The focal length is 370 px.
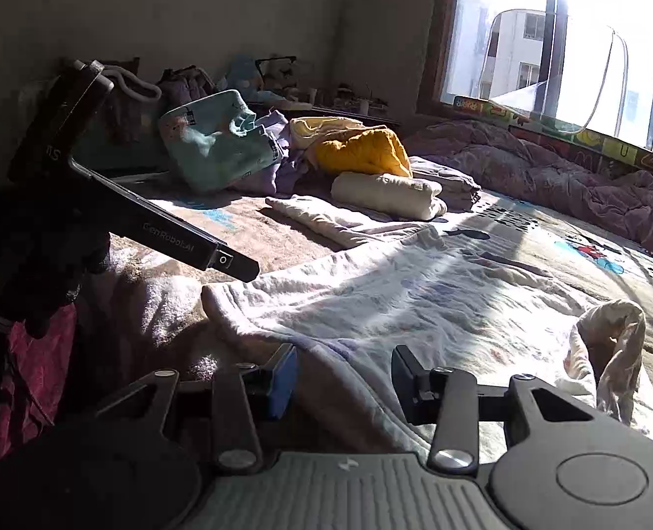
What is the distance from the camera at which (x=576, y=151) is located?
1.450m

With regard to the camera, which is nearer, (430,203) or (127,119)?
(430,203)

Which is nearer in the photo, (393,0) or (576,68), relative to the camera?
(576,68)

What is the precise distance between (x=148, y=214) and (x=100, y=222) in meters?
0.032

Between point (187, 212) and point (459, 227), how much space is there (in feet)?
1.638

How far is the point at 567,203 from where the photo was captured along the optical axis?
4.157 ft

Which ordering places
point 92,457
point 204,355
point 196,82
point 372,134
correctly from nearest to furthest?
point 92,457 < point 204,355 < point 372,134 < point 196,82

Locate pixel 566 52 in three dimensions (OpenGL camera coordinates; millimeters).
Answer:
(1265, 1148, -1403)

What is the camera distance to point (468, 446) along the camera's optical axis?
59mm

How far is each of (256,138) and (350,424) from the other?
0.559 metres

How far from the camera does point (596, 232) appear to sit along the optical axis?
103.2cm

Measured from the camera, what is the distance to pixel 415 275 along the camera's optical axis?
0.399 meters

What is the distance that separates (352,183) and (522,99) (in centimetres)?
150.5

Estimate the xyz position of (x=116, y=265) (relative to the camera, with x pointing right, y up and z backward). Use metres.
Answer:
(-0.240, 0.000, -0.372)

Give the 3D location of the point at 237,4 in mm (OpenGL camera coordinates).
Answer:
(-519, 1452, -1636)

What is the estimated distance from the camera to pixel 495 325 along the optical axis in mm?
310

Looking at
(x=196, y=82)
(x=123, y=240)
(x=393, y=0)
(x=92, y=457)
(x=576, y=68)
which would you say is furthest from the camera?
(x=393, y=0)

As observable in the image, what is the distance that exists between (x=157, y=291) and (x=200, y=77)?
123.9 cm

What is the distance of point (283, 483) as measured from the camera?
0.051 m

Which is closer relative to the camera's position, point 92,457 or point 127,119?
point 92,457

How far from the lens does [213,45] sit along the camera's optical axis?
1.643 meters

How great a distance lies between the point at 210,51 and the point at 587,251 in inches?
74.96

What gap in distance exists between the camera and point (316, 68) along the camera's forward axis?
2186 mm
